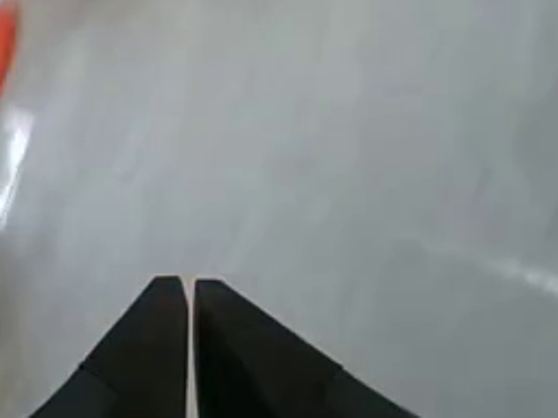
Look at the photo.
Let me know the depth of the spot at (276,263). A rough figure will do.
~10 in
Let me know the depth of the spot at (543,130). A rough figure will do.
~12 in
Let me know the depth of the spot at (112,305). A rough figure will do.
~9 in
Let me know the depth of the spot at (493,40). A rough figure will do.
~11 in
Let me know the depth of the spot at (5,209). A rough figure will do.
~8 in
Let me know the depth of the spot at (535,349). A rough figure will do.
~12 in
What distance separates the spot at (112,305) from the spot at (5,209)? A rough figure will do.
~2 in
